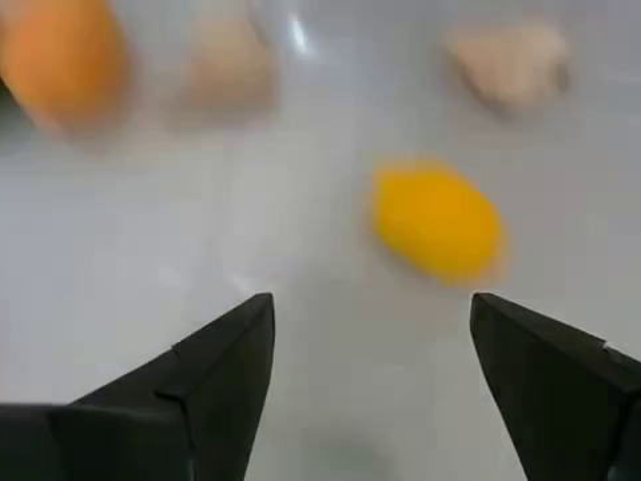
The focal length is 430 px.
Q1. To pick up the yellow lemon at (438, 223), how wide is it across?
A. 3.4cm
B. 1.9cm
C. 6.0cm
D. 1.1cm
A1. C

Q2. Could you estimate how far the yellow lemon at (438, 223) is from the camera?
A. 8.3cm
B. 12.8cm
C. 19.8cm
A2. C

